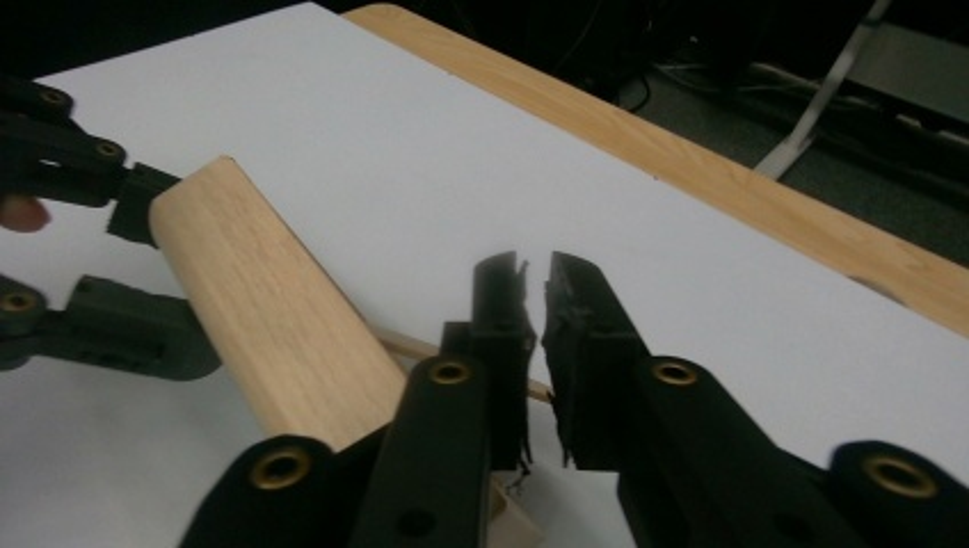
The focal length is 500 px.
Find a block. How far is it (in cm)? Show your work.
Location: (275, 309)
Edges: (218, 353), (322, 270)
Apparent span = √((322 − 218)² + (353 − 270)²) = 133 px
Real span ≈ 2.9 cm
Distance = focal length × real span ÷ apparent span = 500 × 2.9 ÷ 133 = 10.9 cm
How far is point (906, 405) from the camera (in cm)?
24.2
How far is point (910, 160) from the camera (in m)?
1.51
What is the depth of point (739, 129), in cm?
158.9
